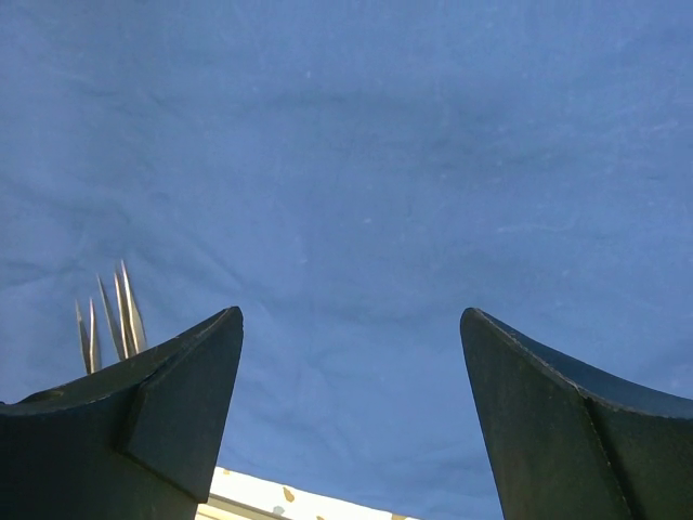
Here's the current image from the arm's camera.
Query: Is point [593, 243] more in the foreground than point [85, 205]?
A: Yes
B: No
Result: A
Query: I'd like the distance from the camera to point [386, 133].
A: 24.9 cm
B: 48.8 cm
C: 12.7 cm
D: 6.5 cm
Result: A
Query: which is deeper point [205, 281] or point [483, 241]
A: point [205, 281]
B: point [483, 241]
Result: A
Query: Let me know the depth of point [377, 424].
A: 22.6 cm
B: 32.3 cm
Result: B
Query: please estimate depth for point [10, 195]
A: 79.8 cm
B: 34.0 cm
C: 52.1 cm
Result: B
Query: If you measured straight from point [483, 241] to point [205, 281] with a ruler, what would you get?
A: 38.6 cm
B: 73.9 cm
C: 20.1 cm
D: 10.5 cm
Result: C
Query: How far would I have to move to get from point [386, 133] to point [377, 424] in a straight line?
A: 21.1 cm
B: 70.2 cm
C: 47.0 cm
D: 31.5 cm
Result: A
